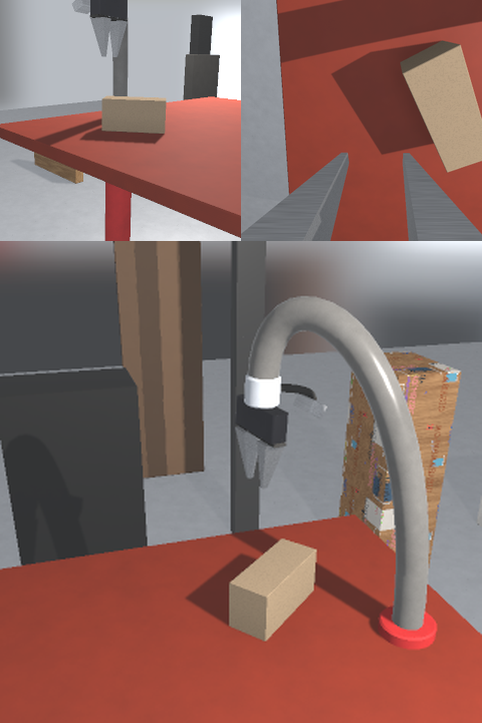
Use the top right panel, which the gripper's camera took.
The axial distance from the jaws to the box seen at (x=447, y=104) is 105 millimetres.
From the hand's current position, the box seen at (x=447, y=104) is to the right.
